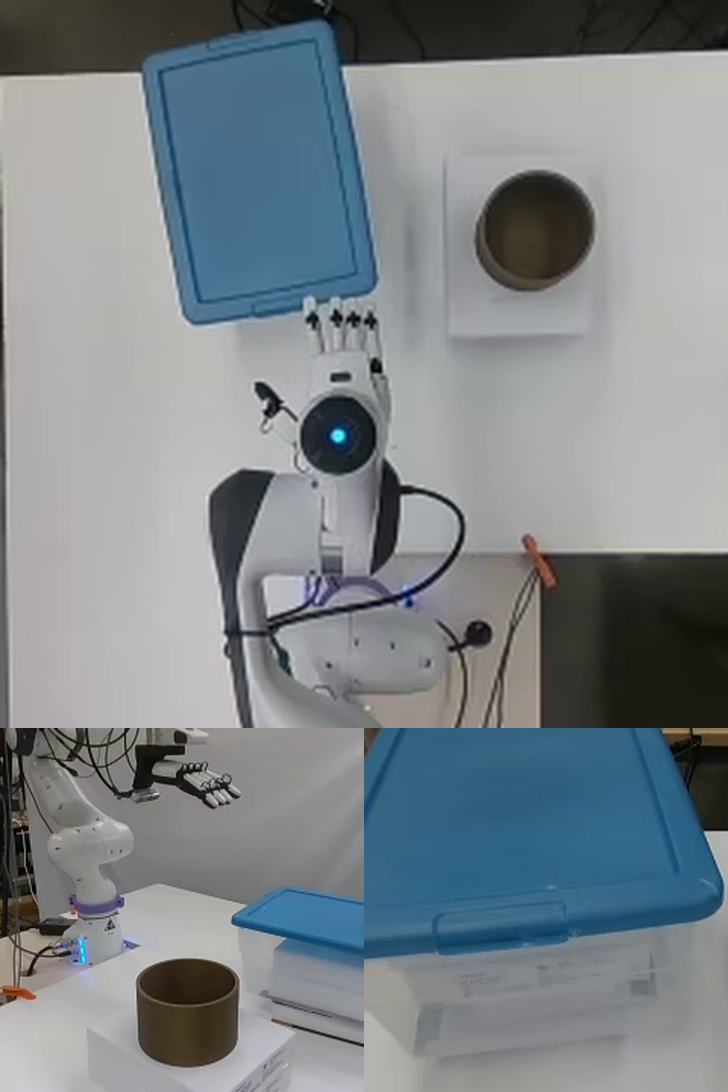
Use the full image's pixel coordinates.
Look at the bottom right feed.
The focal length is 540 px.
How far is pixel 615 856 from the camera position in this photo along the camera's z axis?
1.309ft

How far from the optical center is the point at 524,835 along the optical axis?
443 millimetres

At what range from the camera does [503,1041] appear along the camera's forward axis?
0.486m

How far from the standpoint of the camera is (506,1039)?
48.4 centimetres

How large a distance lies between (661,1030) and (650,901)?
0.218 m

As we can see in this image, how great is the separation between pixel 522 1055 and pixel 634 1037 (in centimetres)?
10.5

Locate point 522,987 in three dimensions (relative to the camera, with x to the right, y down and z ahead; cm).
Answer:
(-1.8, 6.2, 43.1)

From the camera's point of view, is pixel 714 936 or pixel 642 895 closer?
pixel 642 895

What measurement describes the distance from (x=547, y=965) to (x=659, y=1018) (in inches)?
6.03

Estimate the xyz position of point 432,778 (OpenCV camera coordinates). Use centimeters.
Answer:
(-10.7, -12.5, 52.5)

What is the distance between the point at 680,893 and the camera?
0.331m

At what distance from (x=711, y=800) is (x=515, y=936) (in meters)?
2.196

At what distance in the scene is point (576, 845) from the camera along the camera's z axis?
0.421 meters

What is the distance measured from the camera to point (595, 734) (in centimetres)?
55.6

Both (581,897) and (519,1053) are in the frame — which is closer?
(581,897)

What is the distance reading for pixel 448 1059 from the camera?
0.496 meters
